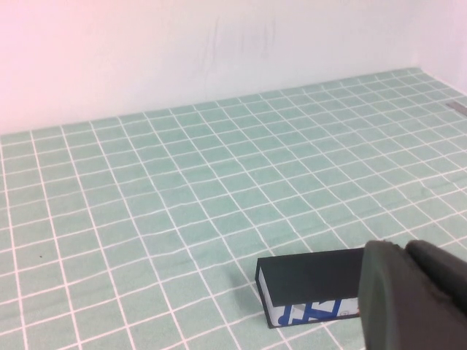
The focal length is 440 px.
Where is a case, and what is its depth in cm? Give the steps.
Pixel: (311, 285)
Endpoints: (308, 253), (315, 321)
Apparent size = √((315 − 308)² + (321 − 253)²) = 68 px
Physical size ≈ 7.1 cm
Depth = focal length × physical size ÷ apparent size = 440 × 7.1 ÷ 68 = 45.9 cm
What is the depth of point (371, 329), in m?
0.068
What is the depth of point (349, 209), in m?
0.625
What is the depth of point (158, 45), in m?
0.751
